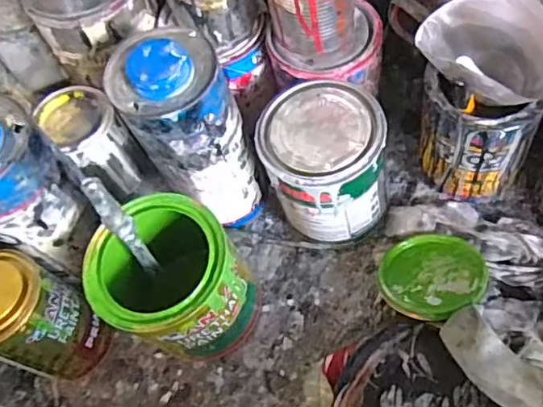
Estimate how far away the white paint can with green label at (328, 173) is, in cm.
52.3
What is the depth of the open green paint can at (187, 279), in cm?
47.6
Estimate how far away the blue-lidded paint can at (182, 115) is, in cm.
49.2
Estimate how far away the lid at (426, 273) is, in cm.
50.6
